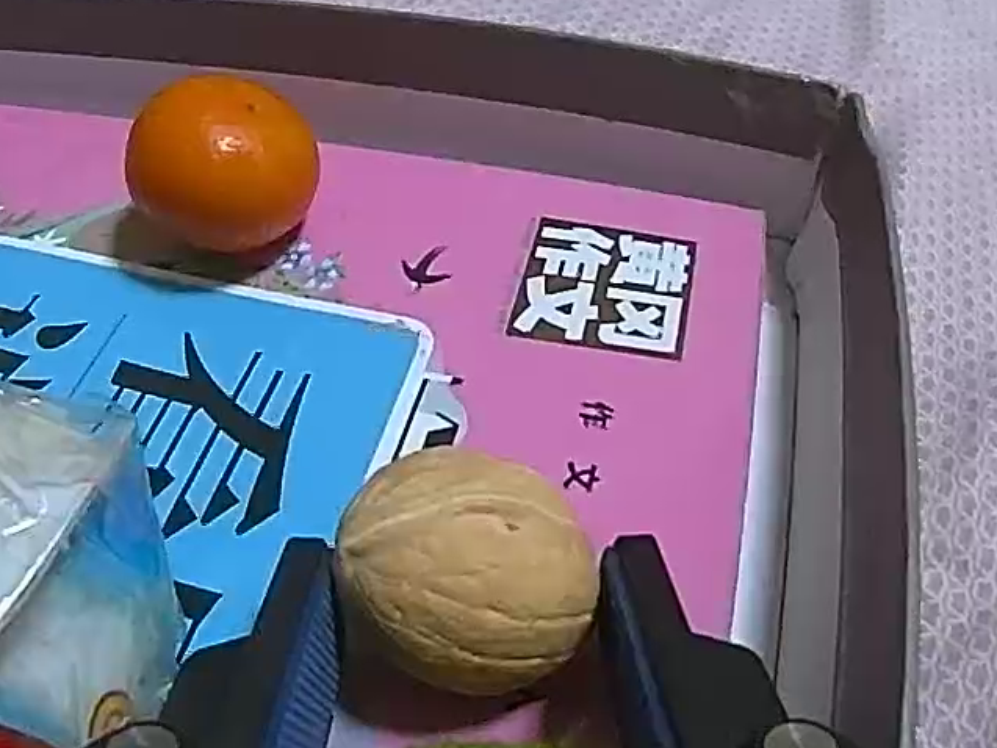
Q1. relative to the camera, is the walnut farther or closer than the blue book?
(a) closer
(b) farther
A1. (a) closer

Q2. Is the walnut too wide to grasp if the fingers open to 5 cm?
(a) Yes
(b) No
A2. (b) No

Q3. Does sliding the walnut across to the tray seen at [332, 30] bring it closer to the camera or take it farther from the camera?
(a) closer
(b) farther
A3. (b) farther

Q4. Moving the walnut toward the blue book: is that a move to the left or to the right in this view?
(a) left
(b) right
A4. (a) left

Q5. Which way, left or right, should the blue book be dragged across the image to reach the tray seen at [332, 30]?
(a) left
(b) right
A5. (b) right

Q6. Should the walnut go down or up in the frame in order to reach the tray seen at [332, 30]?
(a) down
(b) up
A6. (b) up

